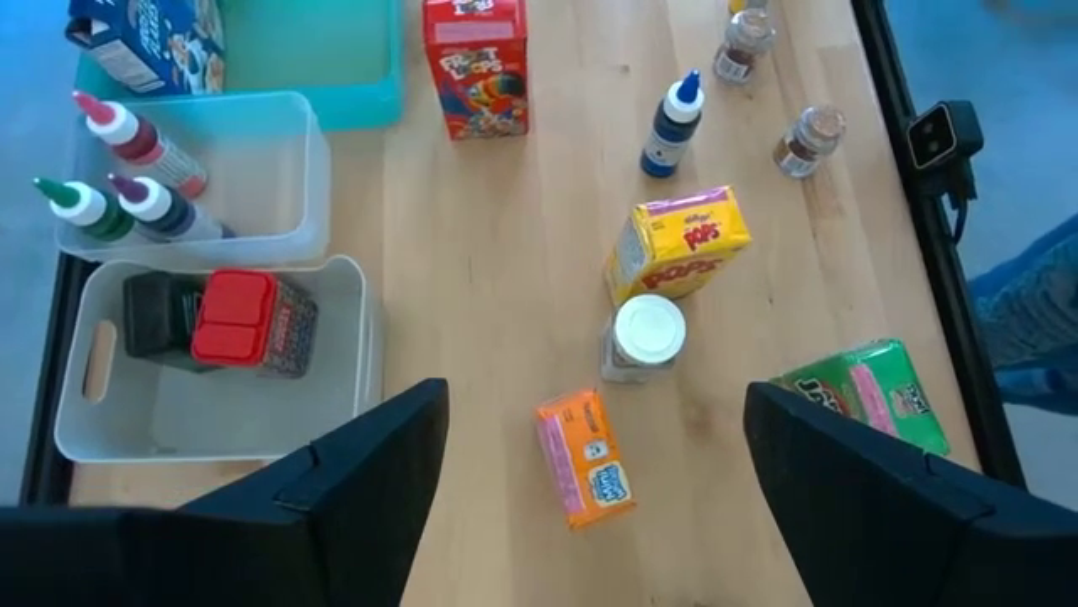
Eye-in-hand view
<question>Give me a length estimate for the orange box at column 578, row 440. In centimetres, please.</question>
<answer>6.9 cm</answer>
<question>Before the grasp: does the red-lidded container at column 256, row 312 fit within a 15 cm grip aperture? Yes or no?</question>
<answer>Yes</answer>
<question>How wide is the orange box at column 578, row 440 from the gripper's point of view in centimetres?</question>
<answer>3.9 cm</answer>
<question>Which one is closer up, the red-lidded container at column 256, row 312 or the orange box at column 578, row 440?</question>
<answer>The orange box</answer>
